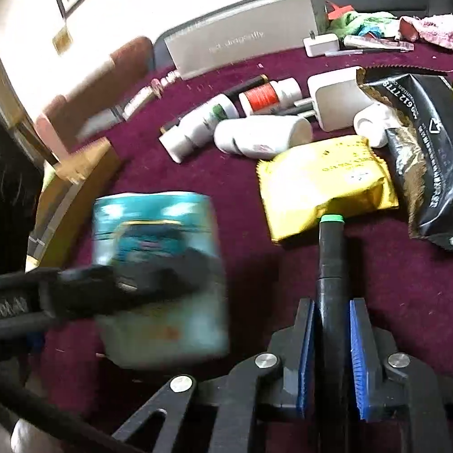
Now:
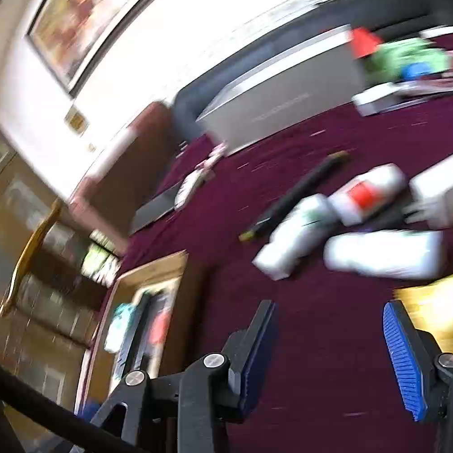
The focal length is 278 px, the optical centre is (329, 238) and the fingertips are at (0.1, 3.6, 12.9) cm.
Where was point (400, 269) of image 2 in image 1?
[268, 147]
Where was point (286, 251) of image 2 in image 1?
[184, 136]
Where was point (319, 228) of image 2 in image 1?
[217, 120]
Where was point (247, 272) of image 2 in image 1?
[153, 161]
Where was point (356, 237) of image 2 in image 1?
[240, 121]
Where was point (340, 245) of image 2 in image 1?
[225, 126]
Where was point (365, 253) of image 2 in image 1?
[242, 133]
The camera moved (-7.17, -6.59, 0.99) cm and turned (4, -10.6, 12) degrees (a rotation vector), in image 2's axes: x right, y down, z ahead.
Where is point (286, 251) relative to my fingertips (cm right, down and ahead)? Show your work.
Same point in image 1: (184, 136)
Lens distortion: too large to triangulate
Depth by eye ≈ 24.3 cm
Right of the camera = (x − centre x) × depth ÷ focal length = (286 − 329) × 24.3 ÷ 278 = -3.8 cm
Down from the camera = (y − centre y) × depth ÷ focal length = (251 − 238) × 24.3 ÷ 278 = 1.1 cm
From the fingertips = (right, down, depth) − fingertips = (-3.8, 1.1, 24.3) − (0.1, 3.6, 12.9) = (-3.9, -2.5, 11.4) cm
Would closing now pinch that exact spot? no
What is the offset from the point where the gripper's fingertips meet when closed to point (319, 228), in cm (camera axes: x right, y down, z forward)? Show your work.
Same point in image 1: (217, 120)
Lens distortion: too large to triangulate
Depth by eye ≈ 25.0 cm
Right of the camera = (x − centre x) × depth ÷ focal length = (319 − 329) × 25.0 ÷ 278 = -0.9 cm
Down from the camera = (y − centre y) × depth ÷ focal length = (228 − 238) × 25.0 ÷ 278 = -0.9 cm
From the fingertips = (right, down, depth) − fingertips = (-0.9, -0.9, 25.0) − (0.1, 3.6, 12.9) = (-1.0, -4.5, 12.1) cm
Would closing now pinch that exact spot? no
